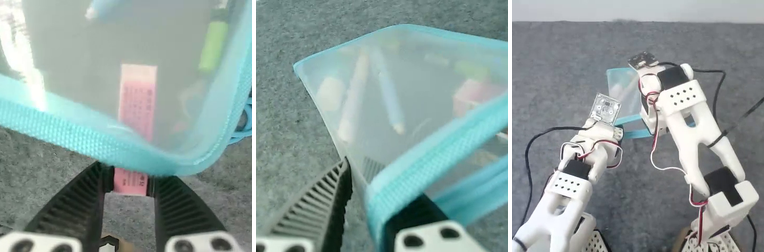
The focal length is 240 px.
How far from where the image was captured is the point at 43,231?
3.20 inches

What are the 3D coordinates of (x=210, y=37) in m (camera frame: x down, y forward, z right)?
(-0.062, 0.162, 0.059)

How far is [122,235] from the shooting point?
0.27 metres

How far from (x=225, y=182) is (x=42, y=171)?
0.18 meters

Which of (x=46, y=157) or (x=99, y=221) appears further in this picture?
(x=46, y=157)

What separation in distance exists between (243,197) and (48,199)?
0.20 m

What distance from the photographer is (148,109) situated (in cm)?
10.7

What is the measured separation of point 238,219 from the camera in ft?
0.80

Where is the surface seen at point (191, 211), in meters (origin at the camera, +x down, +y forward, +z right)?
(0.033, 0.091, 0.026)

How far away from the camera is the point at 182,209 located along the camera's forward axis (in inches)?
3.62

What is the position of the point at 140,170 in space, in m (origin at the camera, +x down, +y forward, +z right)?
(0.021, 0.111, 0.007)

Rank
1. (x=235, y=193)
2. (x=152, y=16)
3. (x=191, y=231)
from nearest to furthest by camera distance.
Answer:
(x=191, y=231), (x=152, y=16), (x=235, y=193)

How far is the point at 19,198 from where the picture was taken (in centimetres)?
26.3

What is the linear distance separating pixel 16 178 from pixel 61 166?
2.03 inches

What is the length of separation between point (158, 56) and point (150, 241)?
20.8 centimetres

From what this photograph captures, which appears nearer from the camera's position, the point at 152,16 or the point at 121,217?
the point at 152,16

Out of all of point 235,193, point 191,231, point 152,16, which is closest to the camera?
point 191,231

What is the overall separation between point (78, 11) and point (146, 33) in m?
0.05

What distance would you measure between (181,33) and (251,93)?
0.08 metres

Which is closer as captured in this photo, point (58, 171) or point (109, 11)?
point (109, 11)

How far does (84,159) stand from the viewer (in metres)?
0.24

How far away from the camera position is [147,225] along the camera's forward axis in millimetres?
261

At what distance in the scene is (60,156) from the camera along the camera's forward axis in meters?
0.24
